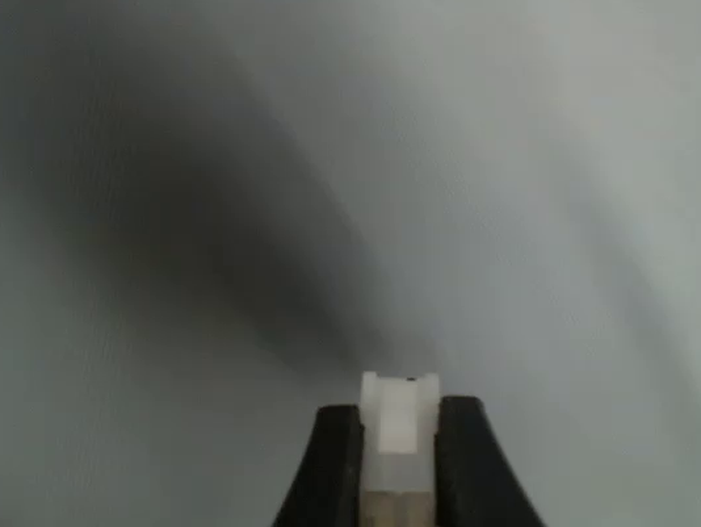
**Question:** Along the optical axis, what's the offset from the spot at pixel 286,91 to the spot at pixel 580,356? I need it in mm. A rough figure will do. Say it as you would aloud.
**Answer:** twenty millimetres

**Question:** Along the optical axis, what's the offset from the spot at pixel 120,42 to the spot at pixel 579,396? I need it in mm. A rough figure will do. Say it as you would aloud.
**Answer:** twenty-seven millimetres

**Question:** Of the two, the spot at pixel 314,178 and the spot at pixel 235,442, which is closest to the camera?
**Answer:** the spot at pixel 314,178

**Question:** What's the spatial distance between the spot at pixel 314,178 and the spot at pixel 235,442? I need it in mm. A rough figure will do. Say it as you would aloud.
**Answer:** fifty-four millimetres

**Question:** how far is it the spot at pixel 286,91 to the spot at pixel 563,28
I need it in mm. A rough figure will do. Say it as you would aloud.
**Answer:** forty-four millimetres

